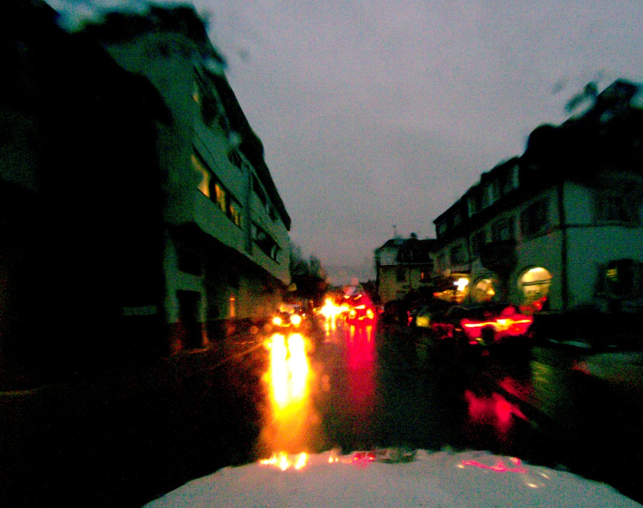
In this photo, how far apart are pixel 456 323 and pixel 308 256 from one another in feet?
122

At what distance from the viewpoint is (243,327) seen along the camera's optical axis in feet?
77.8

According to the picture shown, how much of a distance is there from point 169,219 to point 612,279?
18470 mm

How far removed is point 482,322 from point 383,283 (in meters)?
41.1

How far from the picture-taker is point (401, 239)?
53.9 metres

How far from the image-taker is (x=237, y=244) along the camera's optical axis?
19.7 metres

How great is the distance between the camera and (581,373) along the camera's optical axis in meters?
4.07

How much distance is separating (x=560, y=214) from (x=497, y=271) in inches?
280

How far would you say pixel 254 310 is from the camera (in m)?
27.0

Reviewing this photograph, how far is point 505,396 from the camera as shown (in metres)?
5.67

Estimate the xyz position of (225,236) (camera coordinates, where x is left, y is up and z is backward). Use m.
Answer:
(3.96, 0.66, -17.49)

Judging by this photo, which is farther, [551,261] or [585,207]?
[551,261]

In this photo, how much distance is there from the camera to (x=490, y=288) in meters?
23.9

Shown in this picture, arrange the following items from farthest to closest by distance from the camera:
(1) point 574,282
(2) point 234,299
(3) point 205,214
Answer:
1. (2) point 234,299
2. (1) point 574,282
3. (3) point 205,214

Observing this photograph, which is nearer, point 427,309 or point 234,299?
point 427,309

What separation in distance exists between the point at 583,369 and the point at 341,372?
521 cm

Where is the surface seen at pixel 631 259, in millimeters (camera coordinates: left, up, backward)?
(-14471, -156, -16416)

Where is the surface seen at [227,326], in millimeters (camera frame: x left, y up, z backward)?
(4689, -3662, -20306)

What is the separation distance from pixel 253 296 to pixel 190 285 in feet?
38.1

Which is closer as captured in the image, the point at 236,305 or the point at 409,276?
the point at 236,305

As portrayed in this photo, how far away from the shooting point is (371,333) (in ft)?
103

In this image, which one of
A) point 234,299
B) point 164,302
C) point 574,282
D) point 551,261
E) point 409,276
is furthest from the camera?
point 409,276

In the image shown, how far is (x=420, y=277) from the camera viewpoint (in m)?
49.6
